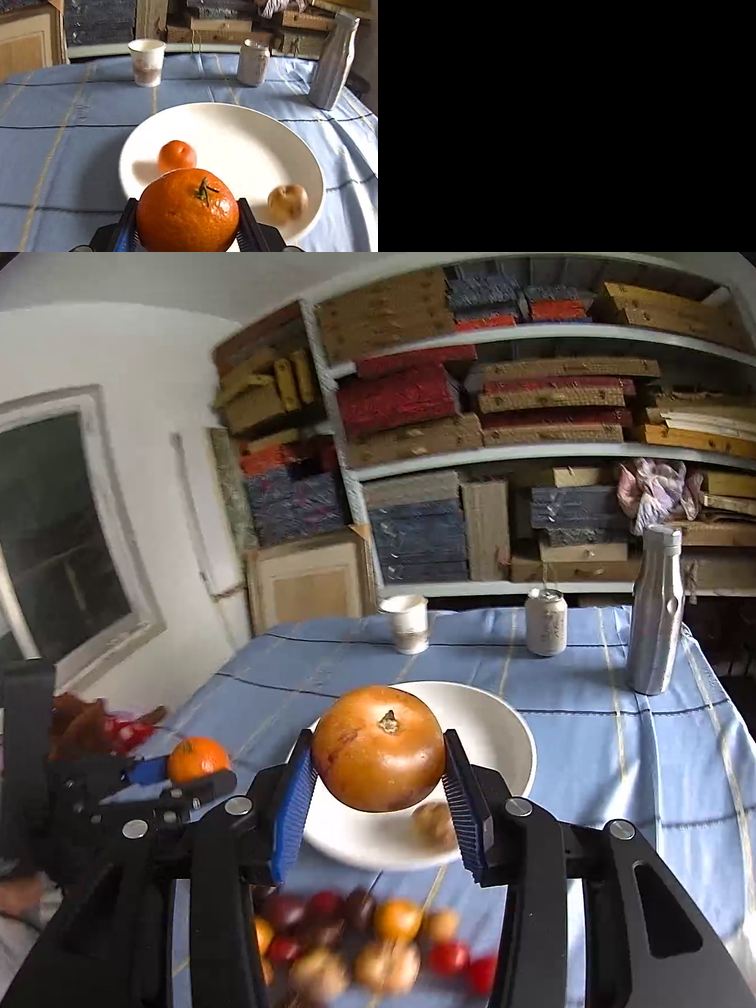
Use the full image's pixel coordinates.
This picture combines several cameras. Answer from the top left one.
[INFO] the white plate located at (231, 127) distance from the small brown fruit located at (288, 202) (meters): 0.17
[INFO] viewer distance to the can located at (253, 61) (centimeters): 49
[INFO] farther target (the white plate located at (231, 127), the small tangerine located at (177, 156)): white plate
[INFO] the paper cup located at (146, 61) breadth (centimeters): 6
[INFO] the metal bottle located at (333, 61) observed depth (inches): 17
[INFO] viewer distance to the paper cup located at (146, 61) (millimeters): 462
